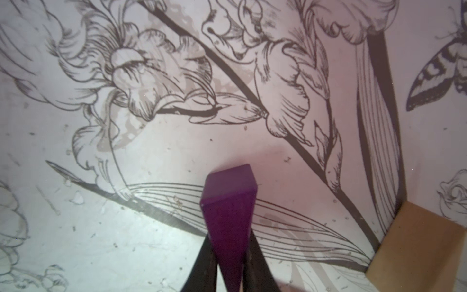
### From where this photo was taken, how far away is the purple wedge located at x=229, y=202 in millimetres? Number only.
69

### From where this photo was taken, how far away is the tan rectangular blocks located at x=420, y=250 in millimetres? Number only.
100

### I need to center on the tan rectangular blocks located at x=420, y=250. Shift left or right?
right

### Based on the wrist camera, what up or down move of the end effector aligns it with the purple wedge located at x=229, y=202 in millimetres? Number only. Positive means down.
-36

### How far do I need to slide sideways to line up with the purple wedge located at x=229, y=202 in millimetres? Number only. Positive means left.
+1

